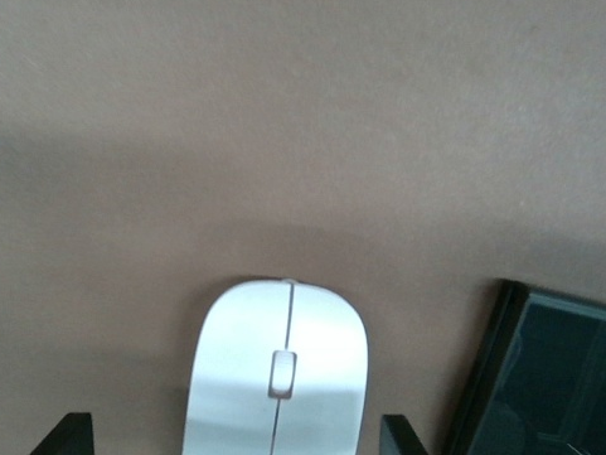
From where this photo was taken, how far away is the point at 227,345 (inches)? A rough figure will do. Answer: 6in
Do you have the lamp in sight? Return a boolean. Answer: false
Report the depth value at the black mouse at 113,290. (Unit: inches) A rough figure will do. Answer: There isn't a black mouse in this view.
Need depth of the point at 61,348 from the camera. (Unit: inches) A rough figure will do. Answer: 6in
Give a pixel on a mouse, and its distance along the optical axis in inches. Answer: 274,417, 6in
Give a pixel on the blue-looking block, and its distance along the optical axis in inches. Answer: No blue-looking block in view, so I can't say.
